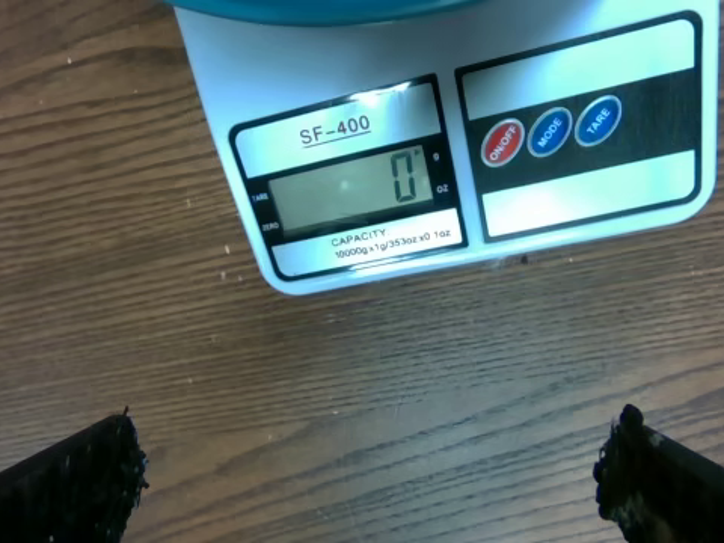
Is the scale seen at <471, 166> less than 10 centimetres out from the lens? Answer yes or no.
No.
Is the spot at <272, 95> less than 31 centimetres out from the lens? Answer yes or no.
Yes.
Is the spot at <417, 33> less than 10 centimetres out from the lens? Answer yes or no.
No.
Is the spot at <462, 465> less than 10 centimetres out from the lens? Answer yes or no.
No.
